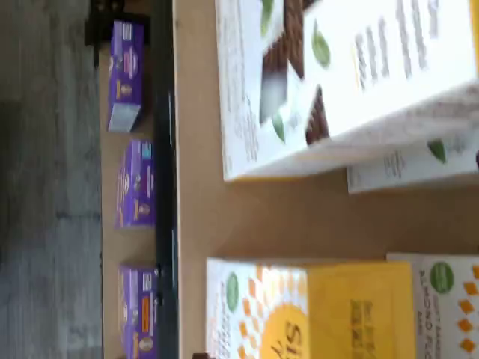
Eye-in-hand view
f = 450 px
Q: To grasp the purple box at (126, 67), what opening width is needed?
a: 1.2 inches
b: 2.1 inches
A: b
